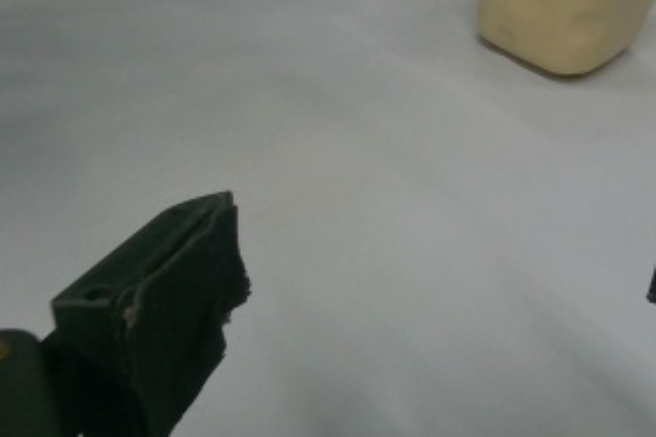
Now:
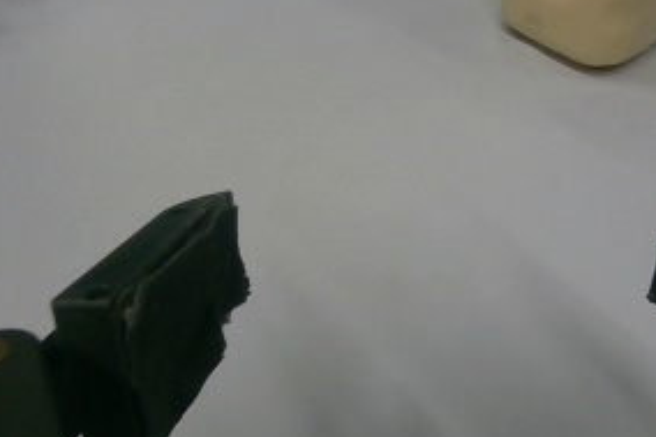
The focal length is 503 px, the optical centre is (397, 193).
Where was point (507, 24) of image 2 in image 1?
[481, 36]
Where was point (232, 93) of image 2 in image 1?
[221, 106]
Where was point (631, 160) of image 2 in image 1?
[599, 161]
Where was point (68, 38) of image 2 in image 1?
[62, 56]
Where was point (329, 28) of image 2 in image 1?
[313, 44]
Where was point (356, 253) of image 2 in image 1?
[342, 251]
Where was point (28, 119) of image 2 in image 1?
[26, 133]
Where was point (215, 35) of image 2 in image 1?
[205, 52]
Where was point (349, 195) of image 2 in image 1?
[335, 198]
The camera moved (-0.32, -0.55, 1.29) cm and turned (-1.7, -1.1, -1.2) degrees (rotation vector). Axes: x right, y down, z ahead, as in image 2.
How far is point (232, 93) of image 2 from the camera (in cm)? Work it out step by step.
In image 1: (221, 106)
Lens distortion: small
With the camera's turn undone = (221, 106) rotated by (1.7, 1.1, 1.2) degrees = (233, 88)
Shift in y = 88 − 93 = -5 px, too small to triangulate
Depth ≈ 25.2 cm
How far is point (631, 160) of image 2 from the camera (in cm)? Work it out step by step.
In image 1: (599, 161)
Lens distortion: small
With the camera's turn undone = (599, 161) rotated by (1.7, 1.1, 1.2) degrees = (612, 150)
Shift in x = 612 − 631 = -19 px
Pixels from centre = 612 − 397 = 215 px
Depth = (focal length × move right − pixels from centre × move ahead) / shift = (503 × (-0.32) − 215 × 1.29) / (-19) = (-160.96 − 277.35) / (-19) = -438.31 / (-19) = 23.1 cm
